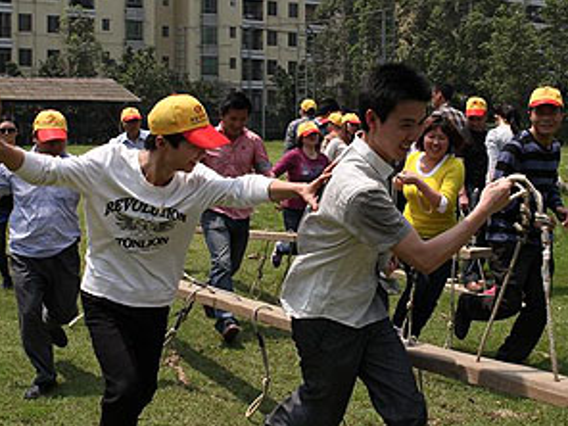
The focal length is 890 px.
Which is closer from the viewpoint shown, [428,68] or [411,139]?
[411,139]

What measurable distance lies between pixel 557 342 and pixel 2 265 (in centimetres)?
588

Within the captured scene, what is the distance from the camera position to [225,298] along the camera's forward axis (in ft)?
21.6

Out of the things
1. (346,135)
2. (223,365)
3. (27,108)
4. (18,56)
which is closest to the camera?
(223,365)

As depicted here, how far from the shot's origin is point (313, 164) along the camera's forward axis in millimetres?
8952

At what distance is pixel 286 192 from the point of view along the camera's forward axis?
4.22 meters

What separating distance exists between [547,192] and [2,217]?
5.62 m

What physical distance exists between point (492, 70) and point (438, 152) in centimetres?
4654

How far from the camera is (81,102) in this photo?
1997 inches

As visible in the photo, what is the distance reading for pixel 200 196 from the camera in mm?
4523

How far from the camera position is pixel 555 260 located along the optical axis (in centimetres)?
1175

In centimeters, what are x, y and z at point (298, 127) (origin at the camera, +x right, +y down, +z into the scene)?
(14, -85, 885)

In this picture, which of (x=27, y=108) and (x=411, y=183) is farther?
(x=27, y=108)

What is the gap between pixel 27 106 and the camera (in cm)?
5103

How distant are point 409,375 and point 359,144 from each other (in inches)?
40.5

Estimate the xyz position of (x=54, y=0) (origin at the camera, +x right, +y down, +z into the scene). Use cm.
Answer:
(-1767, -1635, 6817)

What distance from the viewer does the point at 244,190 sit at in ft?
15.0

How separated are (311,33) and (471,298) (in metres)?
69.4

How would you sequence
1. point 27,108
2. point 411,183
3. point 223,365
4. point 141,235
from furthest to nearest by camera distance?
point 27,108 > point 223,365 > point 411,183 > point 141,235

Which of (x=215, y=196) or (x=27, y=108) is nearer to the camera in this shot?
(x=215, y=196)

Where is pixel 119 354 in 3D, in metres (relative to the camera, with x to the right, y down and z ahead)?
(-0.80, 0.68, 4.40)

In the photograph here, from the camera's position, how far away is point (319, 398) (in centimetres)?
410

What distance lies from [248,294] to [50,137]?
12.3 feet
